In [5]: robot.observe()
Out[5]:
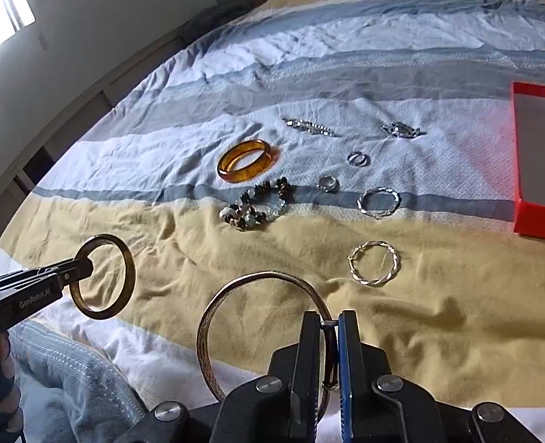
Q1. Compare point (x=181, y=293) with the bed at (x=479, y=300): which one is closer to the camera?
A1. The bed at (x=479, y=300)

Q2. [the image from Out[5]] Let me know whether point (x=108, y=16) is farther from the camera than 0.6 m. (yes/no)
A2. Yes

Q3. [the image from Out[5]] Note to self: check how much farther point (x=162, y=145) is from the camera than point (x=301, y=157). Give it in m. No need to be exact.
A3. 0.20 m

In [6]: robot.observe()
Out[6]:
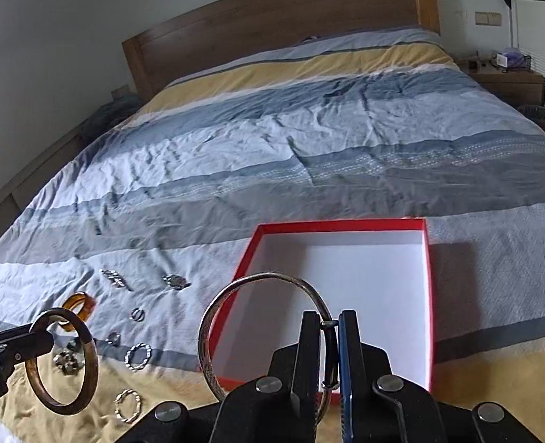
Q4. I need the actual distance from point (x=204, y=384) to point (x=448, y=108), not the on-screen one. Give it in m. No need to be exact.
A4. 0.79 m

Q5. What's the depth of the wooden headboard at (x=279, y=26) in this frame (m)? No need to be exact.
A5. 1.56 m

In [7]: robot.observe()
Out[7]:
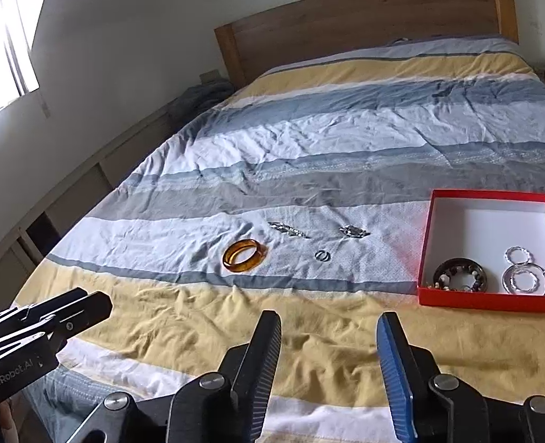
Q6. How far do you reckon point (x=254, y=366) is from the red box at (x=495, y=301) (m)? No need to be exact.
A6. 0.35 m

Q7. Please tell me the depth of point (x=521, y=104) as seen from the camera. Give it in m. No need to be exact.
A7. 0.77 m

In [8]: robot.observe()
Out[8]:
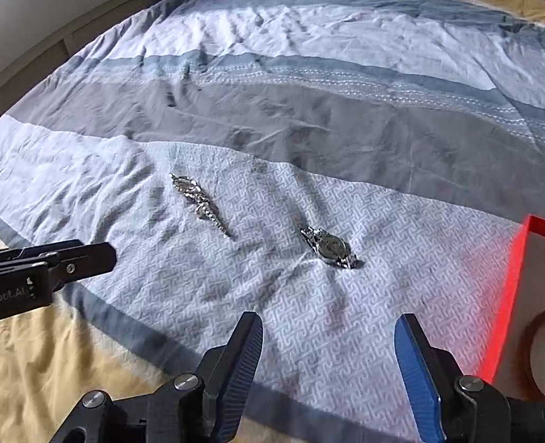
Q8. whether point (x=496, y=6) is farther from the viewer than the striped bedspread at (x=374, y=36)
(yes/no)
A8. Yes

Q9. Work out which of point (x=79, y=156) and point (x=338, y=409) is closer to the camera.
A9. Point (x=338, y=409)

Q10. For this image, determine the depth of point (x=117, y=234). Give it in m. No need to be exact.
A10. 0.28 m

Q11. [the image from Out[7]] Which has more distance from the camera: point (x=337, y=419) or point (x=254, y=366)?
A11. Point (x=337, y=419)

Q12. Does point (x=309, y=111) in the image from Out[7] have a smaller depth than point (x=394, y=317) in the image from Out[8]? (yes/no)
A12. No

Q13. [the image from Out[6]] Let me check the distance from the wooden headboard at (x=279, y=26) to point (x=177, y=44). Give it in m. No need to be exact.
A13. 0.63 m

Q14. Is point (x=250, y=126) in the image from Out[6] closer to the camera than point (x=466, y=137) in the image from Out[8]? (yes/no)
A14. No

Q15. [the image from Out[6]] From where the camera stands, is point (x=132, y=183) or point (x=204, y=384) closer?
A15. Point (x=204, y=384)

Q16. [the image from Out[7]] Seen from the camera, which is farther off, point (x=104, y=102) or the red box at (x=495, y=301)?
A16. Point (x=104, y=102)

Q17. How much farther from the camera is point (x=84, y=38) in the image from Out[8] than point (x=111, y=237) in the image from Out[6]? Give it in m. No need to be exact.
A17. 0.64 m

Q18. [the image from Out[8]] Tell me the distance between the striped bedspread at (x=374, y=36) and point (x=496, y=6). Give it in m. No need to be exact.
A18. 0.67 m

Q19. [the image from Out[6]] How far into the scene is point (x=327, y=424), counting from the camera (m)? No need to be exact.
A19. 0.23 m

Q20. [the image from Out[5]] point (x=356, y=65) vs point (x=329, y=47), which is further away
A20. Point (x=329, y=47)

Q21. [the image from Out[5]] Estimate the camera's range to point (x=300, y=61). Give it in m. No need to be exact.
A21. 0.65 m

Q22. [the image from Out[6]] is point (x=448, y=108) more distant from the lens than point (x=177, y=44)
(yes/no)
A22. No

